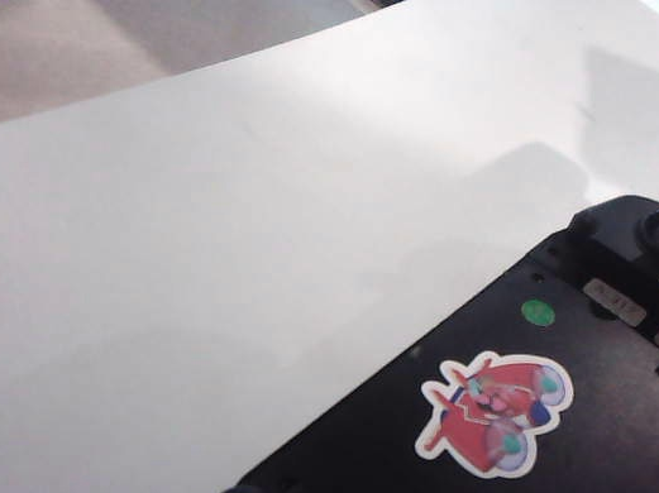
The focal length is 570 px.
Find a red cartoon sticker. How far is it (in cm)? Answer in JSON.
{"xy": [495, 403], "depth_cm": 15.0}
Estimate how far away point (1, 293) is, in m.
0.161
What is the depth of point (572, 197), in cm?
25.5
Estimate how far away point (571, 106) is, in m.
0.296
